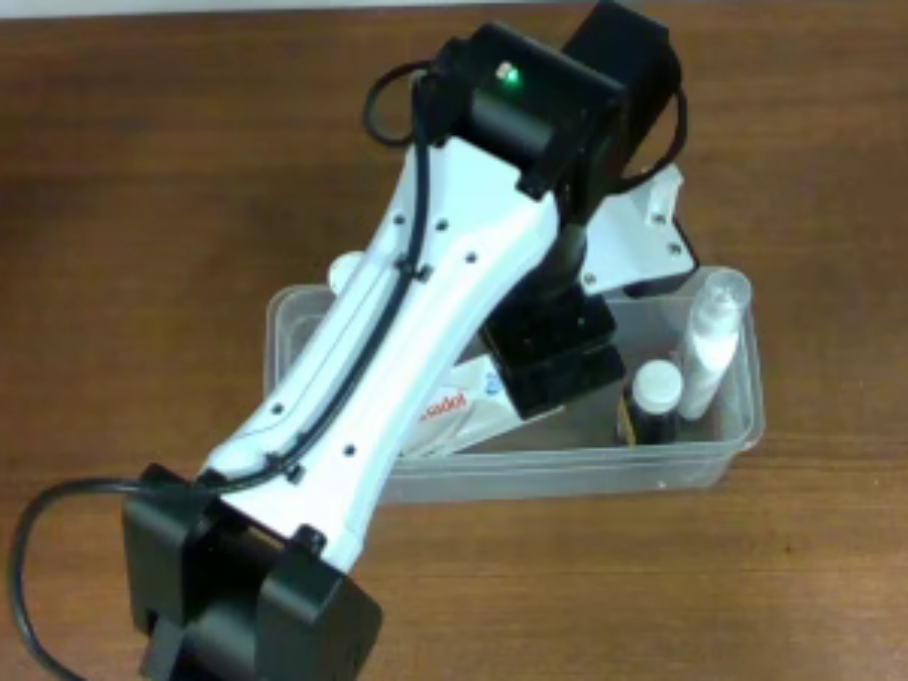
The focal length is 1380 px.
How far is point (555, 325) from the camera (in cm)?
72.8
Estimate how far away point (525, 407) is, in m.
0.734
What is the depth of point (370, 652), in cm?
61.3
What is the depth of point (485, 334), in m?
0.733
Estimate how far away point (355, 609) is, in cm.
54.9
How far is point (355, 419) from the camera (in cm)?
53.4
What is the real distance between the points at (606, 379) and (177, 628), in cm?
28.1
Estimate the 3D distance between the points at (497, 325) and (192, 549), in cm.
21.8
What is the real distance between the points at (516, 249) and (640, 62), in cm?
13.6
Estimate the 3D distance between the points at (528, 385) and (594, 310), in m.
0.054
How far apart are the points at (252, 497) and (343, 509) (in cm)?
3.5
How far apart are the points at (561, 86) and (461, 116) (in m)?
0.042
